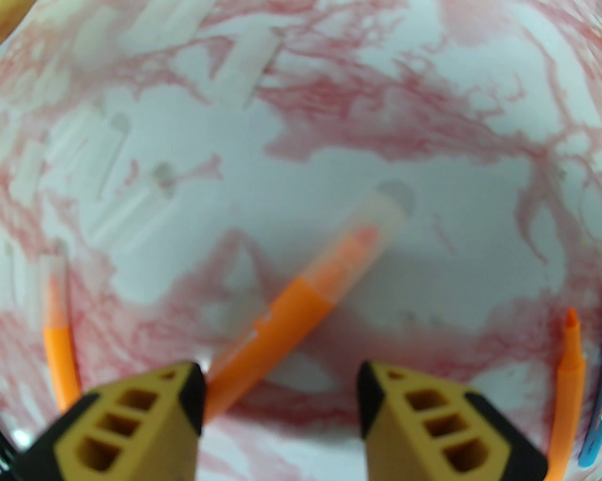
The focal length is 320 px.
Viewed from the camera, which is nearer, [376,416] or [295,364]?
[376,416]

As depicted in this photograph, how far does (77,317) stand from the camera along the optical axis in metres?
0.123

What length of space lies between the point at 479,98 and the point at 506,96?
0.61 inches

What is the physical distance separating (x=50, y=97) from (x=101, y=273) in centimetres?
12.9

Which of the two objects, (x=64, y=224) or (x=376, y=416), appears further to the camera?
(x=64, y=224)

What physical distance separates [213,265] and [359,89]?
84 mm

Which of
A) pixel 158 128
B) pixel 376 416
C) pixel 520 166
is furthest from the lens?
pixel 158 128

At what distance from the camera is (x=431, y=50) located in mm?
103

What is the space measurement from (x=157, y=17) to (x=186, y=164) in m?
0.098

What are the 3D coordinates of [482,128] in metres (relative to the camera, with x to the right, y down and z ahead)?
(0.076, -0.038, 0.097)

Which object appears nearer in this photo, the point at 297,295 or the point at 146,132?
the point at 297,295

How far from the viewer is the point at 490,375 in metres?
0.088

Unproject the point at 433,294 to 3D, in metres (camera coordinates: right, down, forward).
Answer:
(0.051, 0.023, 0.096)

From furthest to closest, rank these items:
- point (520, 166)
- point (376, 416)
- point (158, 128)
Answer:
point (158, 128), point (520, 166), point (376, 416)

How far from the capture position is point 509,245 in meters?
0.091

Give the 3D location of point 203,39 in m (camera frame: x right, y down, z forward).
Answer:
(-0.036, -0.088, 0.123)

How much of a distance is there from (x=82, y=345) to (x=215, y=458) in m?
0.083

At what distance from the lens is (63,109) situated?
5.49 inches

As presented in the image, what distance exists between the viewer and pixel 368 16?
0.358ft

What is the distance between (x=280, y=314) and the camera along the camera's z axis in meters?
0.098

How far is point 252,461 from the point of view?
102 millimetres

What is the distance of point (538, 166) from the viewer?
0.296 ft

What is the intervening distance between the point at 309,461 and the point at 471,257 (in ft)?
0.327
